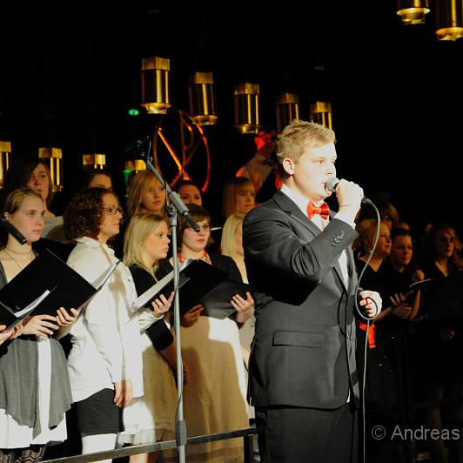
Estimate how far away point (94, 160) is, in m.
9.375
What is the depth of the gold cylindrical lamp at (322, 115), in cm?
870.3
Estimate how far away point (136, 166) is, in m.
10.398
